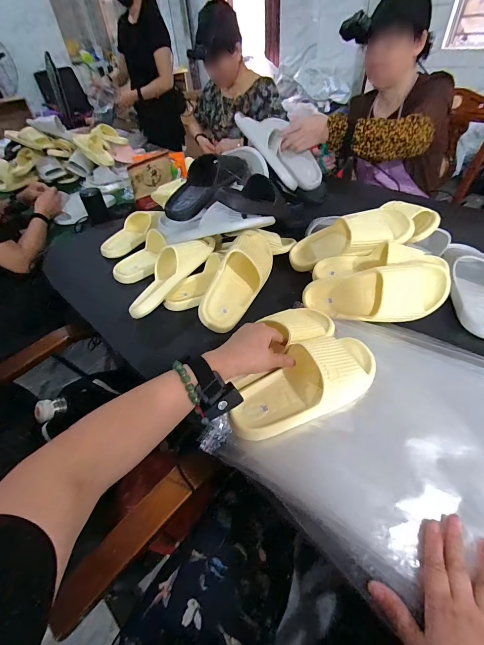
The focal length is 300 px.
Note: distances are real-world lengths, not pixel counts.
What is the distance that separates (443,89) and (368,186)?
0.319 metres

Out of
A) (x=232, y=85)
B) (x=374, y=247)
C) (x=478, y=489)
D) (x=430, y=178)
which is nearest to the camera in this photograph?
(x=478, y=489)

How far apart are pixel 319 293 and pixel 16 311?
4.320 ft

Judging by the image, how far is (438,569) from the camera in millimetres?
315

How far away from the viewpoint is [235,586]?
453 millimetres

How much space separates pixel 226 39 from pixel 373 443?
1549 millimetres

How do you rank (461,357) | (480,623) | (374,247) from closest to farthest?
(480,623) → (461,357) → (374,247)

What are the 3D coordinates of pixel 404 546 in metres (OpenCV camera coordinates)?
(0.184, 0.254, 0.338)

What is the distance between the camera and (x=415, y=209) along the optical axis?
2.129ft

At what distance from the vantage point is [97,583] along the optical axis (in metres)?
0.447

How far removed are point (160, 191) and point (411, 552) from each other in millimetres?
1006

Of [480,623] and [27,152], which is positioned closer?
[480,623]

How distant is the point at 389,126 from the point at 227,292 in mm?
662

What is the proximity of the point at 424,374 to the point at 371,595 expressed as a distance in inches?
11.82

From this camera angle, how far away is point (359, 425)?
1.415ft

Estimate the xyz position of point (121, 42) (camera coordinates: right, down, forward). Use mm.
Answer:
(-689, -1604, 1712)

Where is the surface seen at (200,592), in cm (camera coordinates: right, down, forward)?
(-6.2, 39.9, 44.1)

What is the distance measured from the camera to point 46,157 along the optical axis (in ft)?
4.750

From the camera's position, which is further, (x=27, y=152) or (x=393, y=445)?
(x=27, y=152)

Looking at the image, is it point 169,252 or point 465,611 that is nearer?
point 465,611

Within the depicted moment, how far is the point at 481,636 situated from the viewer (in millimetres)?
267

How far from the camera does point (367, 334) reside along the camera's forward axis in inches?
21.22

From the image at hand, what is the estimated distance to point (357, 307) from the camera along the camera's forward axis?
0.580 meters
